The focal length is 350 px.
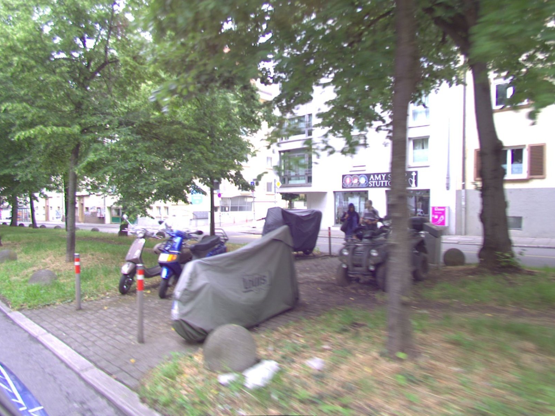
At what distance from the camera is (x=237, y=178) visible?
40.4ft

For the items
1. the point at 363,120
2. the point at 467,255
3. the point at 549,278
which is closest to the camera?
the point at 363,120

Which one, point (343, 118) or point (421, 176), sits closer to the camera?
point (343, 118)

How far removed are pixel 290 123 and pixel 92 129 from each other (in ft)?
22.5

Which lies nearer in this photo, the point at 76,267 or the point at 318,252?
the point at 76,267

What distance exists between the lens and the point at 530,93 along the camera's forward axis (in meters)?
2.88

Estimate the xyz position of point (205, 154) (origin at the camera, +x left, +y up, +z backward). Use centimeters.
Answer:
(192, 141, -932)

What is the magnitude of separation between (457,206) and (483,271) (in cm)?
1109

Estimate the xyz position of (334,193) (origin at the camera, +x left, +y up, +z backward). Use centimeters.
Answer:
(-352, 87, -2108)

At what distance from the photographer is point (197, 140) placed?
35.3 ft

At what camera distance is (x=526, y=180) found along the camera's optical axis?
14.5m

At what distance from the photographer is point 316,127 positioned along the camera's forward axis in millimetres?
3392

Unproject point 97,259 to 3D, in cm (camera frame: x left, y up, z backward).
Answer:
(480, -133, -933)

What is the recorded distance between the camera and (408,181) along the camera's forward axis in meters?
3.04

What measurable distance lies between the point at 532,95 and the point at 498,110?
13.9ft

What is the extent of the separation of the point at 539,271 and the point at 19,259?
39.8 feet

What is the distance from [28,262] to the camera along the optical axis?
882 cm

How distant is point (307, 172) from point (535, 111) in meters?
18.1

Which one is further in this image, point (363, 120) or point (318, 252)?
point (318, 252)

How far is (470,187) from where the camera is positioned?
15907 millimetres

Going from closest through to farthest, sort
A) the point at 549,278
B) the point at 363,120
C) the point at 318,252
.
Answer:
the point at 363,120
the point at 549,278
the point at 318,252

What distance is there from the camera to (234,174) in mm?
12221

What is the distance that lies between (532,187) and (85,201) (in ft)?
164
